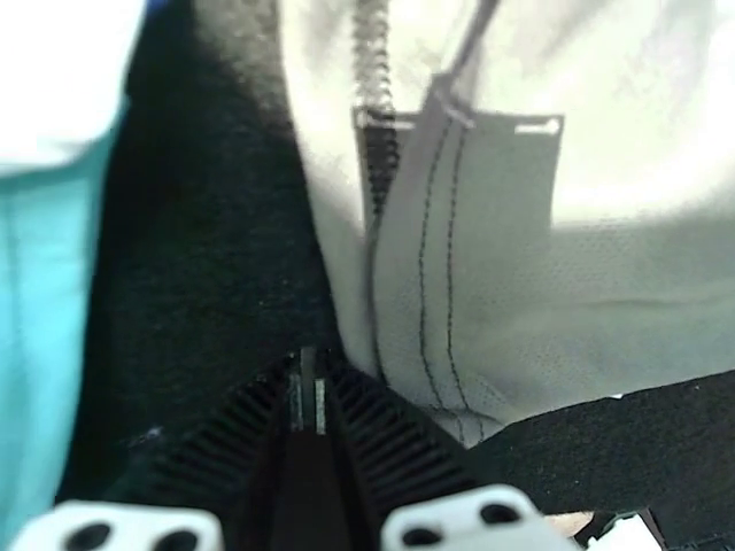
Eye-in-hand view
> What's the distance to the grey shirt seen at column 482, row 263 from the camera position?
Around 0.121m.
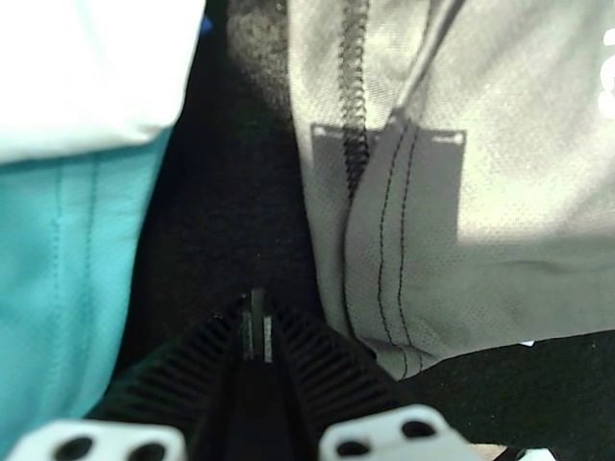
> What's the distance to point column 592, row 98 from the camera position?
Around 0.113m.
